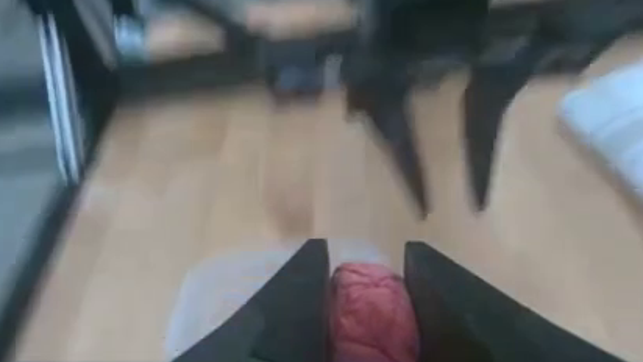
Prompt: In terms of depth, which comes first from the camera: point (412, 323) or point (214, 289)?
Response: Point (412, 323)

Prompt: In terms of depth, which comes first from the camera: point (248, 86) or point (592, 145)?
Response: Point (592, 145)

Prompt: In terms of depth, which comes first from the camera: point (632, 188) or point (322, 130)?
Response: Point (632, 188)

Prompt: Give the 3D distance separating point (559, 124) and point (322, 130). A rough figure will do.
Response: ~21 cm

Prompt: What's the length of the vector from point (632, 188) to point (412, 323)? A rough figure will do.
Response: ~32 cm

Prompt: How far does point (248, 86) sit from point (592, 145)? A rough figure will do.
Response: ~34 cm

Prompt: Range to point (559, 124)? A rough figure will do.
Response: ~44 cm

